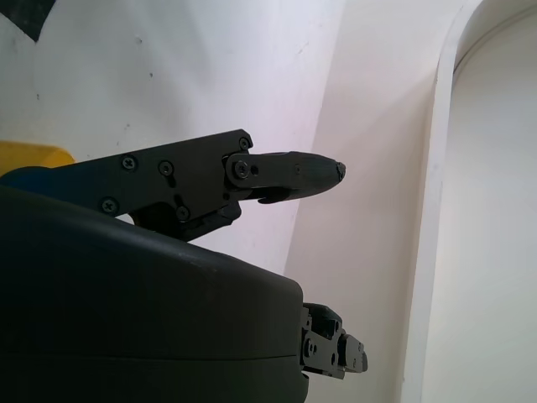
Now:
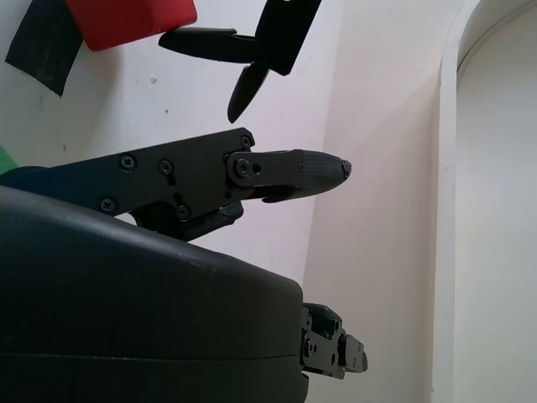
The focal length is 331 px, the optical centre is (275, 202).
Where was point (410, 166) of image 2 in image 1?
[401, 162]
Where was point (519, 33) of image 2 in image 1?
[519, 38]
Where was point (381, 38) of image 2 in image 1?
[382, 32]
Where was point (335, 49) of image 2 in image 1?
[335, 40]
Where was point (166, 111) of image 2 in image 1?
[151, 75]
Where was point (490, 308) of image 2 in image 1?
[468, 307]
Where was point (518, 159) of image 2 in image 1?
[508, 162]
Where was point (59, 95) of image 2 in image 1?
[35, 41]
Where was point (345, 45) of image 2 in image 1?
[345, 37]
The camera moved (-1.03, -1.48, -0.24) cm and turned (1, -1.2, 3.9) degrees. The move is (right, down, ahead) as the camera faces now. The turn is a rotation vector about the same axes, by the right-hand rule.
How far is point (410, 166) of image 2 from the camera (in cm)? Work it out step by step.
Same point in image 1: (401, 162)
Lens distortion: small
Without the rotation = (401, 162) rotated by (-1, 1.2, -3.9) degrees = (406, 159)
Disparity in y = 159 − 166 = -7 px, too small to triangulate
Depth by eye ≈ 67.9 cm
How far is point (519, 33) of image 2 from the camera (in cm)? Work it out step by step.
Same point in image 1: (519, 38)
Lens distortion: small
Without the rotation = (519, 38) rotated by (-1, 1.2, -3.9) degrees = (516, 26)
Disparity in y = 26 − 33 = -7 px, too small to triangulate
Depth by eye ≈ 78.1 cm
